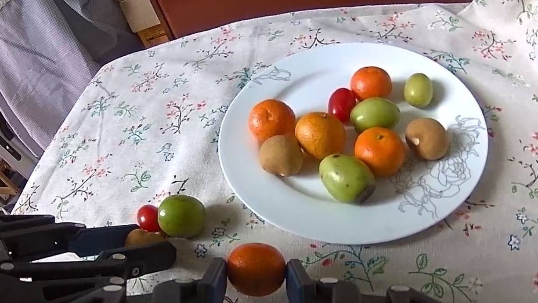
Operator: Suppose the wrist-camera picture is spun 180 degrees. Of the green fruit located at x=348, y=180 or the red cherry tomato located at x=343, y=99, which ends up closer to the image's top?
a: the green fruit
b: the red cherry tomato
Robot: a: the green fruit
Operator: If the items were numbered upward starting from the bottom of the picture, which of the green fruit located at x=348, y=180 or the red cherry tomato located at x=343, y=99 gets the smaller number?
a: the green fruit
b: the red cherry tomato
Robot: a: the green fruit
Operator: A tally swapped the sizes of the two items. Which item, the green fruit located at x=348, y=180 or the round white ceramic plate located at x=411, y=200, did it record as the large one?
a: the round white ceramic plate
b: the green fruit
Robot: b: the green fruit
